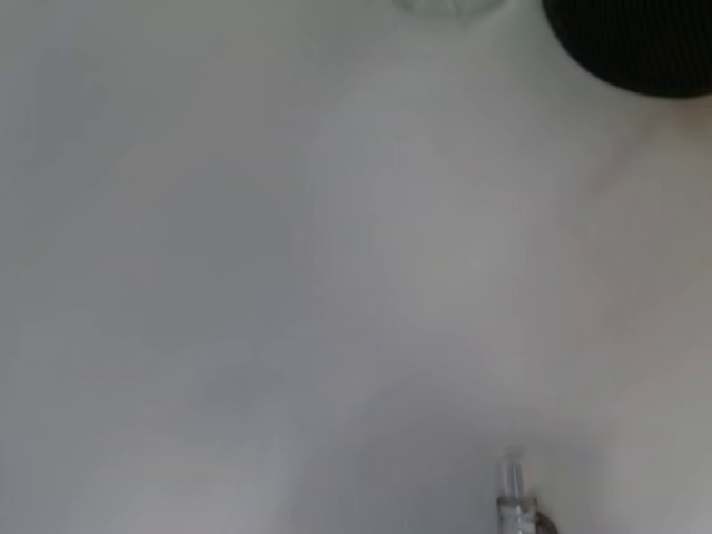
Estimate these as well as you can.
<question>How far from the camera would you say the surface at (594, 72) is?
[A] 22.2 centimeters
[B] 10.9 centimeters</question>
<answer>[A]</answer>
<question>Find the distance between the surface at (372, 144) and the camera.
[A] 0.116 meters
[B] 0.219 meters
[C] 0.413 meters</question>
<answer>[B]</answer>
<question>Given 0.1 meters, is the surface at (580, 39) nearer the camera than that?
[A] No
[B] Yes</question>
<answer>[A]</answer>
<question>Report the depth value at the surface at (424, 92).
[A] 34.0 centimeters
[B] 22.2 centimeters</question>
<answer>[B]</answer>
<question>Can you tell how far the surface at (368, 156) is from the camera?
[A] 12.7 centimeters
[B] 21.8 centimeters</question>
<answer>[B]</answer>
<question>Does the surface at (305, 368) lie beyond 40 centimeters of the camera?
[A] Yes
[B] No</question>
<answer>[B]</answer>
